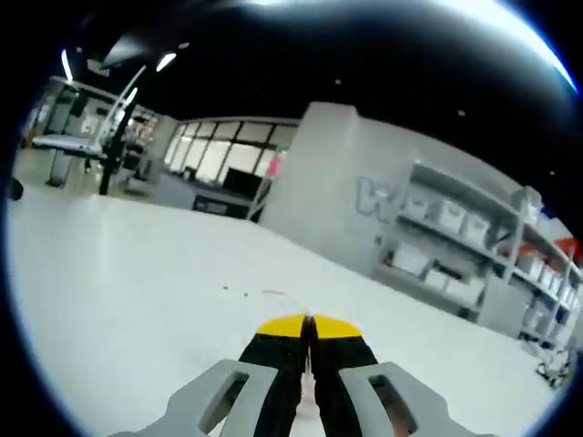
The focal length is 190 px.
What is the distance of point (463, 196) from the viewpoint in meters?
1.665

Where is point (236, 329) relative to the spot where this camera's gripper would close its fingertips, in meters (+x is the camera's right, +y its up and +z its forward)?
(-0.094, -0.071, 0.078)

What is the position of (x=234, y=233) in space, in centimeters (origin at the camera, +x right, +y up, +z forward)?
(-24.0, -2.3, 64.2)

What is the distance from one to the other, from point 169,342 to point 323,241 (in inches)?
96.87

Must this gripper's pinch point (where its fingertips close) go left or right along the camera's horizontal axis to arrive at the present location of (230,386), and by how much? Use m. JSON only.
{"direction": "left", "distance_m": 0.036}

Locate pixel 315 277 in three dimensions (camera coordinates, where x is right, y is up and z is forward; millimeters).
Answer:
(34, -144, 541)

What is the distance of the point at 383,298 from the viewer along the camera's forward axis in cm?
57.4

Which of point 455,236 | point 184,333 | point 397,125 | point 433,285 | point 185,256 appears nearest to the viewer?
point 184,333

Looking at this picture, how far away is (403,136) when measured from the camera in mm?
2255

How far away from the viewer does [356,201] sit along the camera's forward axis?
8.050 feet

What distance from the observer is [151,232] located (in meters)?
0.331

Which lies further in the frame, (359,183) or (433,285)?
(359,183)

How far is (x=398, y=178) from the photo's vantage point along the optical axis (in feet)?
7.456

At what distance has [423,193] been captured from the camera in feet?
6.731

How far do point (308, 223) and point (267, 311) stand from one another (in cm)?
236.1

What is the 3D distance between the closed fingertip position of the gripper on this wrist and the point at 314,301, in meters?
0.272

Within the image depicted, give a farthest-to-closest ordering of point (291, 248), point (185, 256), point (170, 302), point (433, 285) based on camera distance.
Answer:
1. point (433, 285)
2. point (291, 248)
3. point (185, 256)
4. point (170, 302)

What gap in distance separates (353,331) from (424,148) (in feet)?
9.409

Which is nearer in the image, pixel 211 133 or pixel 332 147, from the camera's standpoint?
pixel 332 147

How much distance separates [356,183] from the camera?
96.96 inches

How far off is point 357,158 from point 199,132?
444.1cm

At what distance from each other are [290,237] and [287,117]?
2478mm

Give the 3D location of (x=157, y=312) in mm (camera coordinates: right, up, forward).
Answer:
(-165, -97, 156)

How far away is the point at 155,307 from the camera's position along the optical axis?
0.162 metres

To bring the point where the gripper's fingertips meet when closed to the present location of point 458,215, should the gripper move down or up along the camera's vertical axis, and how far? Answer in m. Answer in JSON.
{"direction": "up", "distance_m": 0.168}

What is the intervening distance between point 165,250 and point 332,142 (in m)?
2.640

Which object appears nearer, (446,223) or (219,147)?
(446,223)
